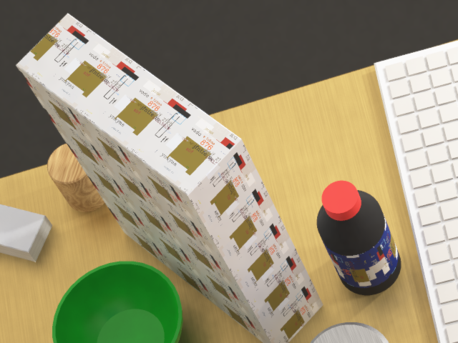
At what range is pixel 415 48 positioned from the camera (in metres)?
2.80

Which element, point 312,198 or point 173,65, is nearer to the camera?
point 312,198

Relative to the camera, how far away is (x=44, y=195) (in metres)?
1.81

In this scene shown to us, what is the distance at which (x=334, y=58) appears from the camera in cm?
282.3

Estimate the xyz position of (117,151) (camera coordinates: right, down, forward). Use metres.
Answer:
(-0.085, -0.016, 1.490)

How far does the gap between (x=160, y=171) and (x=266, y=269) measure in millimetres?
174

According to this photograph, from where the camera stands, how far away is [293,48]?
112.20 inches

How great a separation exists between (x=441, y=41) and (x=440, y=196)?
3.720ft

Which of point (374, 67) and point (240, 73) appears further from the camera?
point (240, 73)

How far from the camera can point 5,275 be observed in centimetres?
177.5

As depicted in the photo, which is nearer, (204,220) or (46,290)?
(204,220)

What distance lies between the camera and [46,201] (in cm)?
180.3

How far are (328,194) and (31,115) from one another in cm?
138.2

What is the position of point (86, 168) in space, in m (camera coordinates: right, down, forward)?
(-0.120, -0.002, 1.649)

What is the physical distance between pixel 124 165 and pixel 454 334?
0.32 metres

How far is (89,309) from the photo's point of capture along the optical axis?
171.4 centimetres

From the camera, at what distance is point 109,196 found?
5.496ft
